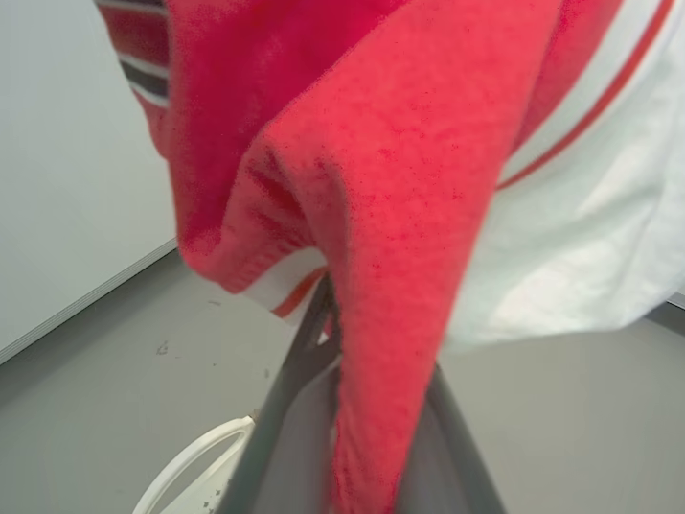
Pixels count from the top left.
Camera-to-point column 216, row 367 range (mm)? Number only.
612
distance camera point column 114, row 378
(in mm) Number only.
600
Give the depth of point column 70, row 396 relative to the camera. (in mm) Number only.
582
Is it the case that point column 527, row 432 lies farther from the camera than point column 127, row 269?
No.
Tell me the distance from the camera to point column 617, row 424. (in mm) Number only.
552
What's the straight distance from point column 617, row 424 over to point column 127, row 269 (mm)? Number only.
644
Point column 70, row 396 and point column 576, row 357: distance (mm)? Number only.
648
distance camera point column 576, row 357
(in mm) Number only.
619
